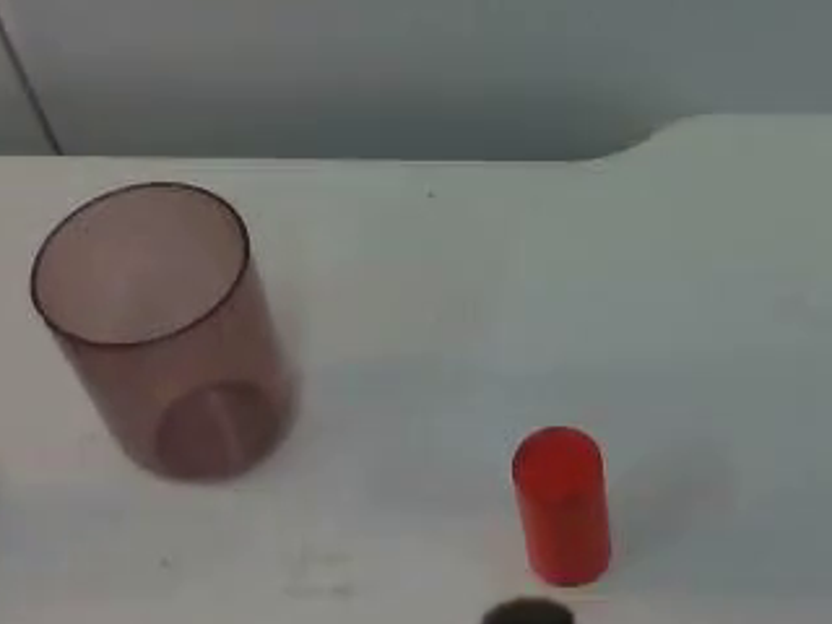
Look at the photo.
**Question:** Could you tell me how long the cup is in the real world?
**Answer:** Probably 110 mm.

**Question:** Quick one: is the red cylinder under 40 mm wide?
**Answer:** yes

**Question:** Verify: width of the cup > 100 mm?
**Answer:** no

